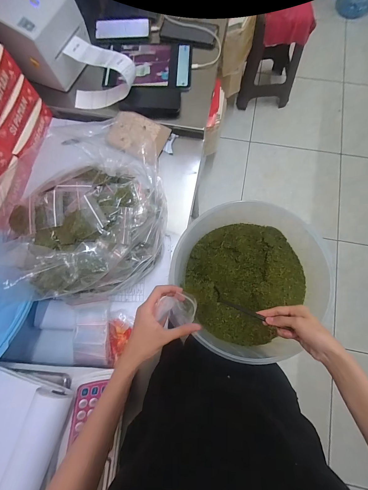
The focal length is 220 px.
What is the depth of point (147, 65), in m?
0.641
